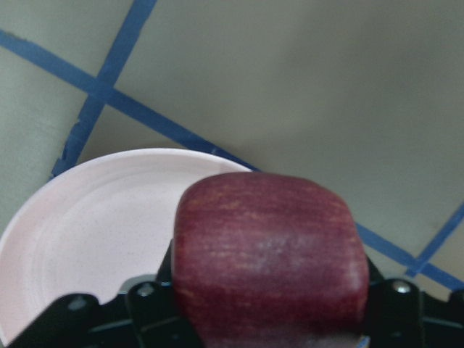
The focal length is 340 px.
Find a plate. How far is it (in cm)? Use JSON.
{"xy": [94, 230], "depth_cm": 20.8}
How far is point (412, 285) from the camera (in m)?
0.107
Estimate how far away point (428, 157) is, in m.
0.217
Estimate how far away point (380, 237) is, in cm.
23.3
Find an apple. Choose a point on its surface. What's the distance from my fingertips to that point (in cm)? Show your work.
Where the fingertips would meet: pixel (262, 255), depth ≈ 15.9 cm
Apple: pixel (271, 273), depth ≈ 10.9 cm
Ahead = object depth - fingertip depth = 10.9 - 15.9 = -5.0 cm
Right of the fingertips ≈ -0.1 cm
Down from the fingertips ≈ -0.6 cm
Straight-line distance = √(ahead² + right² + down²) = √((-5.0)² + (-0.1)² + (-0.6)²) = 5.0 cm
